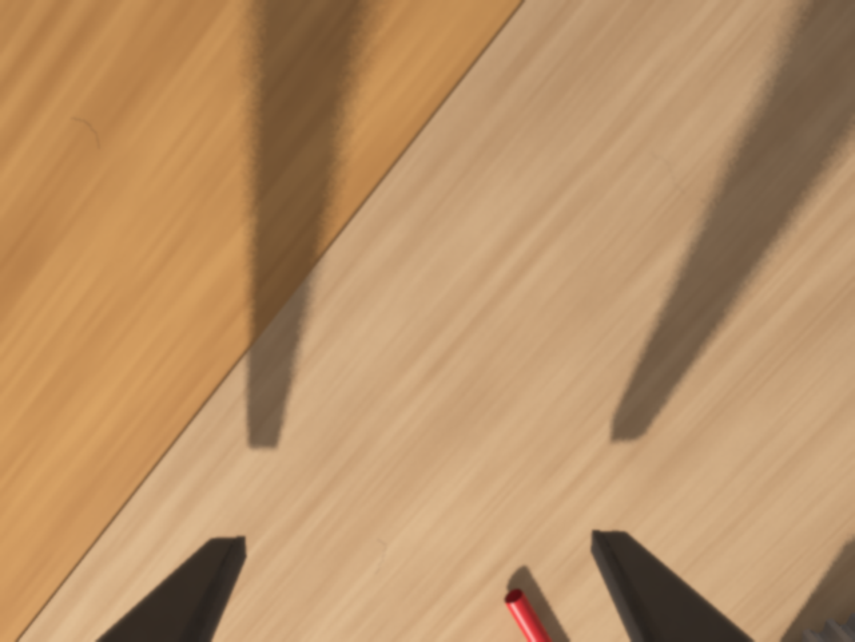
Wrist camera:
Taken left-right from the claw, the spot at (803, 68) is located 3 in right.
The move that takes the tool tip to the spot at (233, 115), in its own frame, is 1 in left, 3 in up and 1 in forward.
The gap between the jaw tips and the spot at (59, 76) is about 4 in.
Aiming the end effector at the spot at (803, 68) requires, in the camera image, a move up.
